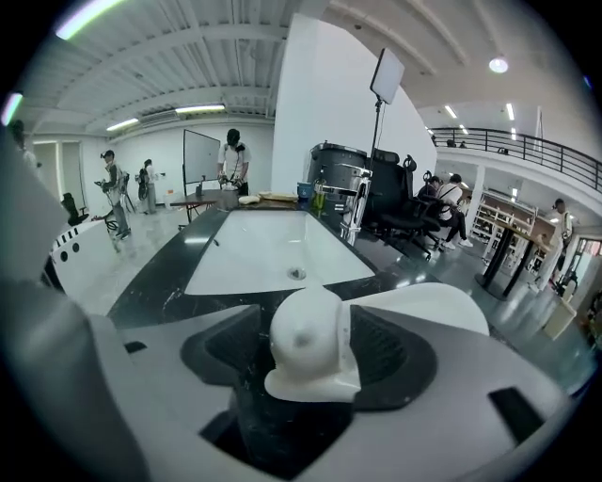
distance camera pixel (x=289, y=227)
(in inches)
About 23.2 inches.
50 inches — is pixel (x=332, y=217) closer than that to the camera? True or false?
True.
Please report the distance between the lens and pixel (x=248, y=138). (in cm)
About 396.4 centimetres.
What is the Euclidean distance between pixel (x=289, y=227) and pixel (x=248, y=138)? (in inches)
About 194.2 inches.
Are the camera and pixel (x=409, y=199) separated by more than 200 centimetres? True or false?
False.
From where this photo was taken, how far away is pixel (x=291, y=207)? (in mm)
About 639 millimetres.
